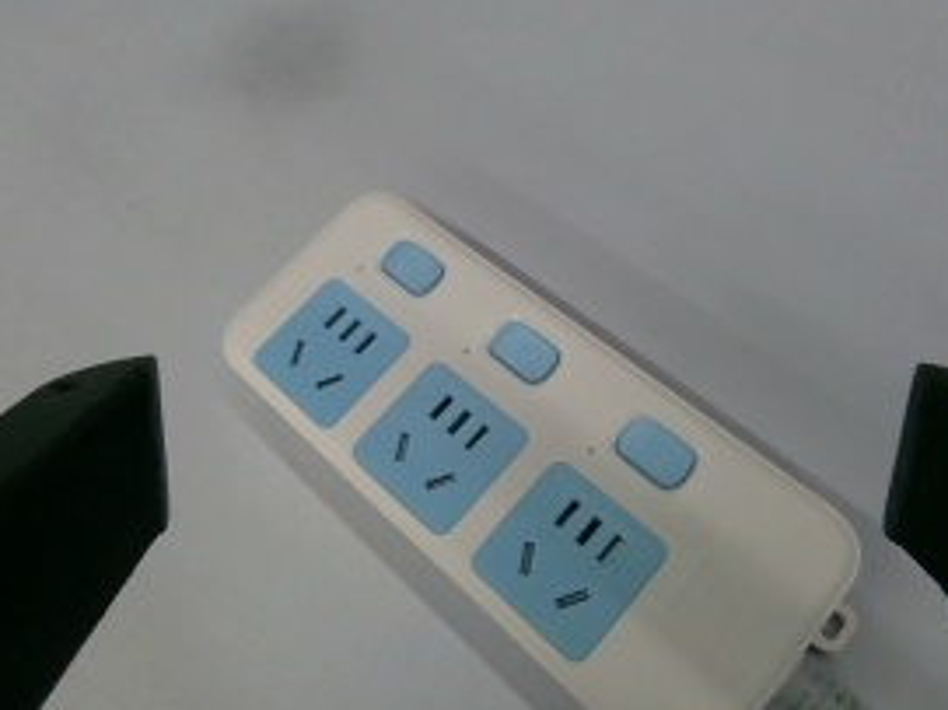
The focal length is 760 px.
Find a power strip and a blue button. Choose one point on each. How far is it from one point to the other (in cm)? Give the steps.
Power strip: pixel (652, 557), depth ~ 17.2 cm
Blue button: pixel (655, 452), depth ~ 18.1 cm
Gap in the image plane ~ 2.2 cm
Depth gap = 18.1 - 17.2 = 0.9 cm
Total distance = sqrt(gap in the image plane**2 + depth gap**2) = sqrt(2.2**2 + 0.9**2) = 2.4 cm
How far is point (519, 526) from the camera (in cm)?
18.0
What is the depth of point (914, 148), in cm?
23.5
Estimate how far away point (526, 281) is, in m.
0.241
